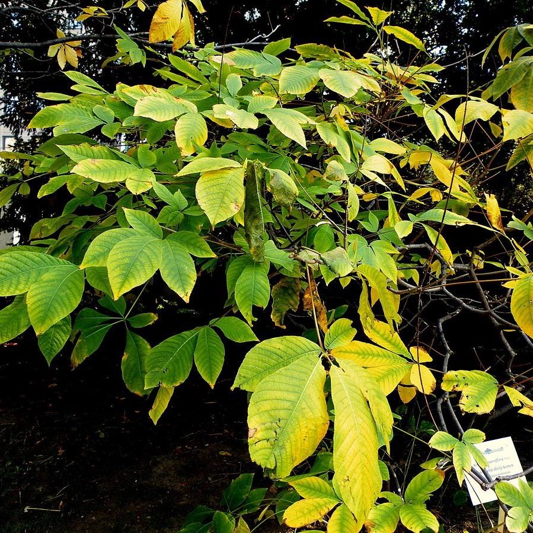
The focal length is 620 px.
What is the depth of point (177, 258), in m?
0.77
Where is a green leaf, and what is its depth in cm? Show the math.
Position in the image: (354, 446)
Endpoints: (344, 372), (363, 522)
Size in the image = √((363 - 344)² + (522 - 372)²) = 151 px
Actual size ≈ 14.8 cm
Distance from the camera = focal length × actual size / size in the image = 620 × 14.8 / 151 = 60.8 cm
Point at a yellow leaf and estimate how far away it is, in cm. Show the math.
Position in the image: (308, 511)
Endpoints: (283, 520), (337, 500)
Size in the image = √((337 - 283)² + (520 - 500)²) = 58 px
Actual size ≈ 8.0 cm
Distance from the camera = focal length × actual size / size in the image = 620 × 8.0 / 58 = 85.5 cm
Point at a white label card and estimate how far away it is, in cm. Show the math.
Position in the image: (495, 468)
Endpoints: (473, 504), (511, 439)
Size in the image = √((511 - 473)² + (504 - 439)²) = 75 px
Actual size ≈ 15.5 cm
Distance from the camera = focal length × actual size / size in the image = 620 × 15.5 / 75 = 128.1 cm
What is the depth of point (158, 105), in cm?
83.4
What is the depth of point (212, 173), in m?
0.76
